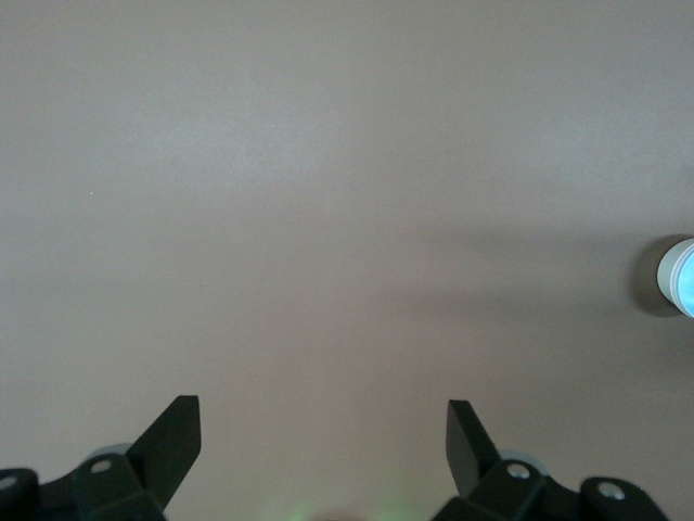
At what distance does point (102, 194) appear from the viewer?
2.014 feet

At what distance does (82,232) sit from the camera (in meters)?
0.626

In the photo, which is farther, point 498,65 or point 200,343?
point 200,343

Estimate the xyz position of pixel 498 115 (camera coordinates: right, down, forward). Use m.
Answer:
(0.202, -0.204, 0.570)

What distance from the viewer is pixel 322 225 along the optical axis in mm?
608

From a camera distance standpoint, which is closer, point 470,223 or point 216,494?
point 470,223

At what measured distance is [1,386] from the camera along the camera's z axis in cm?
67.8

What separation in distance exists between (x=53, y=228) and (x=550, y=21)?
76.1 centimetres

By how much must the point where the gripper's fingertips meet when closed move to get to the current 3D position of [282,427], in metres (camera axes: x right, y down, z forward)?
(-0.098, 0.196, 0.504)

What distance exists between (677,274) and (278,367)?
1.873ft

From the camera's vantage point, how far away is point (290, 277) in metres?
0.624

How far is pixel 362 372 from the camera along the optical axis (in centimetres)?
64.5

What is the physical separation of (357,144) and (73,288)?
1.591 feet

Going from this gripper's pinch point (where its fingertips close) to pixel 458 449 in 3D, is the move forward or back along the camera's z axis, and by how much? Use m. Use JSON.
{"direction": "back", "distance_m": 0.028}

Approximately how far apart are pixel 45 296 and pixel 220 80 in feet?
1.408

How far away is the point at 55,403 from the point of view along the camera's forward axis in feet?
2.228

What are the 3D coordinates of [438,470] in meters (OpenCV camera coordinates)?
(0.141, 0.328, 0.667)

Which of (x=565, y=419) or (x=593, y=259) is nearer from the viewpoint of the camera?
(x=593, y=259)

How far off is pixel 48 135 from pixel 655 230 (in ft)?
2.881

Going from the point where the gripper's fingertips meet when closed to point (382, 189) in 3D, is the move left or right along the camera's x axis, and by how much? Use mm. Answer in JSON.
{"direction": "right", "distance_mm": 55}

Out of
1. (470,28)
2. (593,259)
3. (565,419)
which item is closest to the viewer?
(470,28)

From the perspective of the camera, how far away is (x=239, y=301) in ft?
2.079

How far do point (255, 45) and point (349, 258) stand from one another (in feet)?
1.051

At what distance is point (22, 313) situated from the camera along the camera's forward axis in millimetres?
653

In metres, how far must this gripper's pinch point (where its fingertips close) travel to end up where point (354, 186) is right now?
0.466

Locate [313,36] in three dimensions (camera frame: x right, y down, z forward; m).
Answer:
(-0.049, -0.308, 0.562)

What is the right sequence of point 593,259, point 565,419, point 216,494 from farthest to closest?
point 216,494 > point 565,419 > point 593,259
